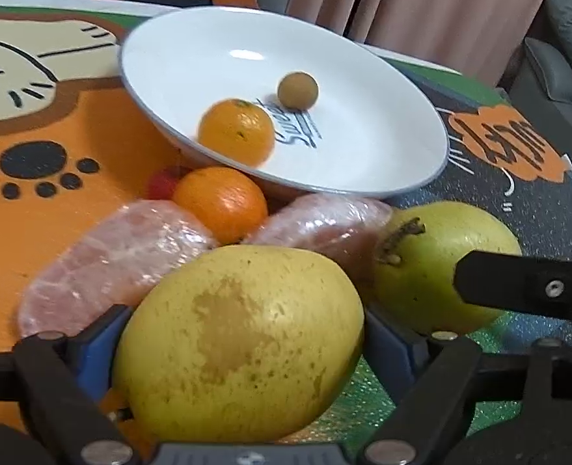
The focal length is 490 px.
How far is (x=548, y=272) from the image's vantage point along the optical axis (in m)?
0.129

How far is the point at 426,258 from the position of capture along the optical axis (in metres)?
0.182

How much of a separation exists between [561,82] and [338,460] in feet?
6.719

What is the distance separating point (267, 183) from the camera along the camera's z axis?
8.28 inches

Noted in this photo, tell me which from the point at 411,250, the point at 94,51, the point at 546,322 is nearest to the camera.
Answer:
the point at 411,250

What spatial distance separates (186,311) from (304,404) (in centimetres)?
3.7

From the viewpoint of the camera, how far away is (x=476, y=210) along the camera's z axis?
20.0 cm

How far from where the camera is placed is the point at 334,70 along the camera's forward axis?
347 millimetres

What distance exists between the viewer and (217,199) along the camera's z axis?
19.3 cm

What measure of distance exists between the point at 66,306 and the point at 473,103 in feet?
1.409

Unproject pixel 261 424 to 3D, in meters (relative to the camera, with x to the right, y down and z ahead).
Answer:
(-0.005, 0.045, 0.107)

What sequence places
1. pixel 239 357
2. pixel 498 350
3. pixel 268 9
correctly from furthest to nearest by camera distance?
pixel 268 9, pixel 498 350, pixel 239 357

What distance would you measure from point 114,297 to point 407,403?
0.115 meters

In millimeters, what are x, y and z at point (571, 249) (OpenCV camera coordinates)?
(218, 16, 324)

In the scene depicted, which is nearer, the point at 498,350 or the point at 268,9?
the point at 498,350

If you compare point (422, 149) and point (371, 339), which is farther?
point (422, 149)

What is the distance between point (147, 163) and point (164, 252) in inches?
3.83

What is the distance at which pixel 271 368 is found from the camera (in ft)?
0.358

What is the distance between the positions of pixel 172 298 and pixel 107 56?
0.859ft

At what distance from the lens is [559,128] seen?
1619mm

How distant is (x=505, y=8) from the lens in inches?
64.46

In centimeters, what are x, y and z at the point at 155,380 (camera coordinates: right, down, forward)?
(-2.9, 3.4, 10.5)

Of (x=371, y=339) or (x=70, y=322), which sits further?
(x=70, y=322)
